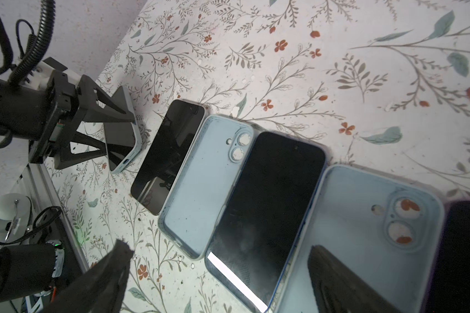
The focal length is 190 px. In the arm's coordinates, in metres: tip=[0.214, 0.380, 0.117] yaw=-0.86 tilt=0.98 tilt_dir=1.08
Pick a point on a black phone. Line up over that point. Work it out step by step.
Black phone: pixel (258, 228)
Where the gripper would land: (266, 248)
Error right in the picture ≈ -0.005 m
Error up in the picture ≈ 0.016 m
Picture right, in the arm's axes = (cos(yaw), sin(yaw)) = (cos(-0.86), sin(-0.86)) = (0.652, -0.758)
Picture up, in the arm's axes = (-sin(yaw), cos(yaw)) = (0.758, 0.652)
Move = error right * picture right + error up * picture up = -0.005 * (0.652, -0.758) + 0.016 * (0.758, 0.652) = (0.009, 0.014) m
Goal = tip + move = (0.214, 0.380) + (0.009, 0.014) = (0.223, 0.394) m
Distance to move = sqrt(0.009^2 + 0.014^2) = 0.017 m
Lined up already (within 0.02 m)? 0.017 < 0.02, so yes
